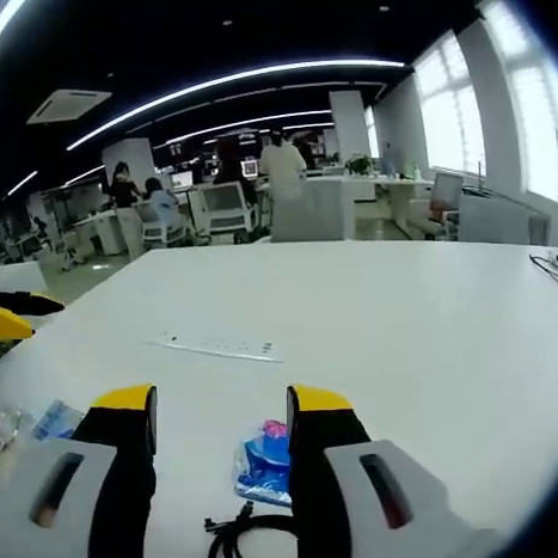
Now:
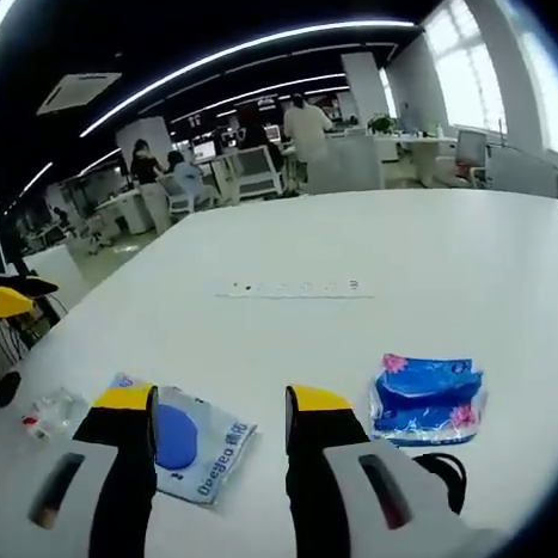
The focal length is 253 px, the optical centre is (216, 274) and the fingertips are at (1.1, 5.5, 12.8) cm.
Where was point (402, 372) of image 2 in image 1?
[281, 438]
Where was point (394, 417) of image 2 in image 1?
[262, 476]
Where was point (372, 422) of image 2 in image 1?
[238, 478]
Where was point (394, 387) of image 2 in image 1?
[261, 452]
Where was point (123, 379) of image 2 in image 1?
[60, 405]
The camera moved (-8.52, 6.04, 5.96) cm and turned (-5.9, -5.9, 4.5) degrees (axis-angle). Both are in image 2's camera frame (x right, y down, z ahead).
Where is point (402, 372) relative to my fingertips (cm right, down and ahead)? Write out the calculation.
Same point in image 1: (281, 438)
Lens distortion: too large to triangulate
Depth ≈ 21.3 cm
Right of the camera ≈ 21.0 cm
Down from the camera ≈ 11.1 cm
From the fingertips = (right, down, depth) − fingertips = (21.0, 11.1, 21.3) − (1.1, 5.5, 12.8) = (19.9, 5.6, 8.5) cm
Between the fingers? no
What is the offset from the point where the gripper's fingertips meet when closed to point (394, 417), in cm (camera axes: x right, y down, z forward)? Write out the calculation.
Same point in image 1: (262, 476)
Lens distortion: too large to triangulate
Depth ≈ 17.2 cm
Right of the camera ≈ 17.6 cm
Down from the camera ≈ 14.2 cm
From the fingertips = (right, down, depth) − fingertips = (17.6, 14.2, 17.2) − (1.1, 5.5, 12.8) = (16.5, 8.7, 4.4) cm
Between the fingers? no
